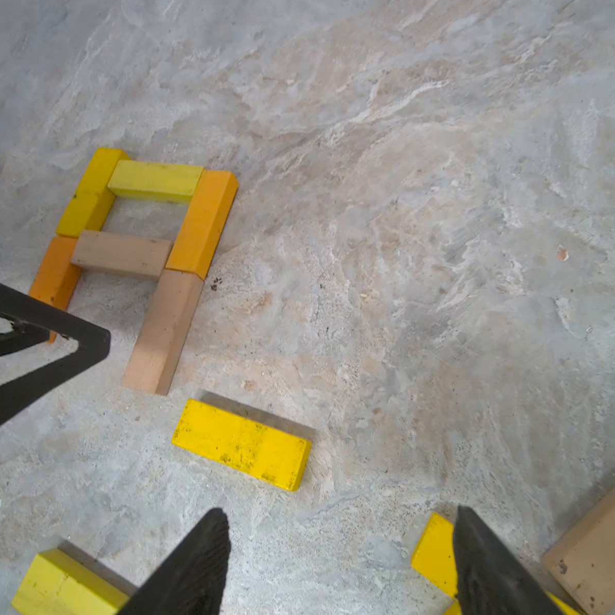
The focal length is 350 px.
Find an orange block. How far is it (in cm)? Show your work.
Location: (57, 277)
Endpoints: (41, 262), (79, 278)
Apparent size = sqrt((79 - 41)^2 + (278 - 262)^2) = 41 px
Real size ≈ 3.6 cm
Depth = focal length * real size / apparent size = 350 * 3.6 / 41 = 30.7 cm
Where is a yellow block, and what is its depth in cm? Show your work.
Location: (255, 449)
Endpoints: (179, 422), (304, 468)
Apparent size = sqrt((304 - 179)^2 + (468 - 422)^2) = 133 px
Real size ≈ 9.3 cm
Depth = focal length * real size / apparent size = 350 * 9.3 / 133 = 24.5 cm
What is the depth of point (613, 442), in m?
0.208
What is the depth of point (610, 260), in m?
0.242
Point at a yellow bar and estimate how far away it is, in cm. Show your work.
Location: (139, 181)
Endpoints: (153, 200), (156, 163)
Apparent size = sqrt((156 - 153)^2 + (200 - 163)^2) = 37 px
Real size ≈ 3.4 cm
Depth = focal length * real size / apparent size = 350 * 3.4 / 37 = 32.2 cm
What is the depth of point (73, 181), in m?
0.355
